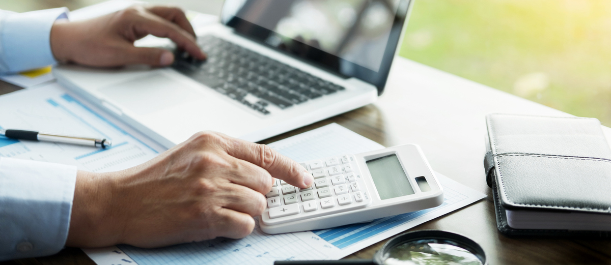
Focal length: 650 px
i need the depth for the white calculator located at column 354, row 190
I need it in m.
0.481 m.
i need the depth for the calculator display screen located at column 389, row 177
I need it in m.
0.499 m.
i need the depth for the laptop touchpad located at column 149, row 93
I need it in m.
0.655 m.
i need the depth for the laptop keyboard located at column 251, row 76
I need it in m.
0.685 m.
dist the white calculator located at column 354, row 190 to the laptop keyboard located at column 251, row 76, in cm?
24.6 cm.
